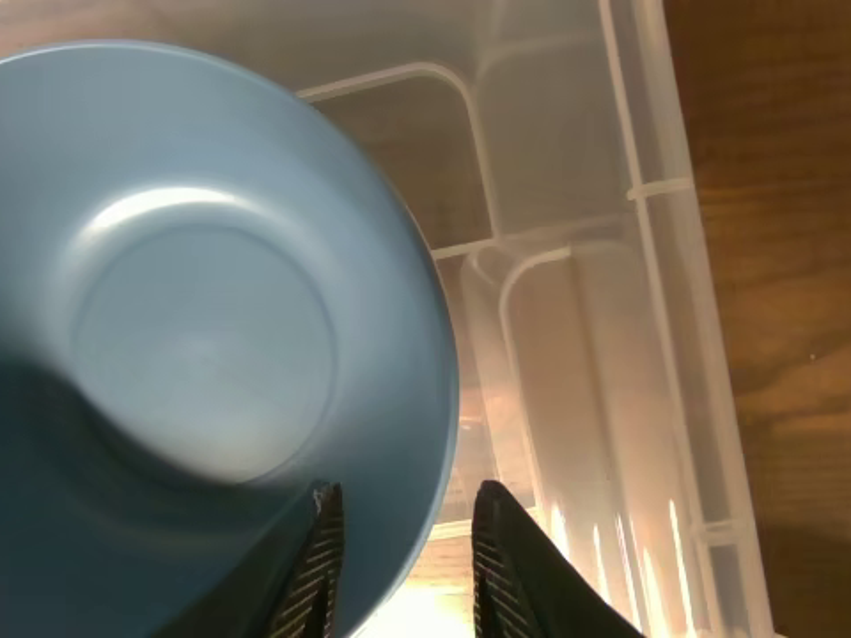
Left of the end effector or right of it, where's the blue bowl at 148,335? left
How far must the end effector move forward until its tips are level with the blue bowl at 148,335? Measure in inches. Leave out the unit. 4.1
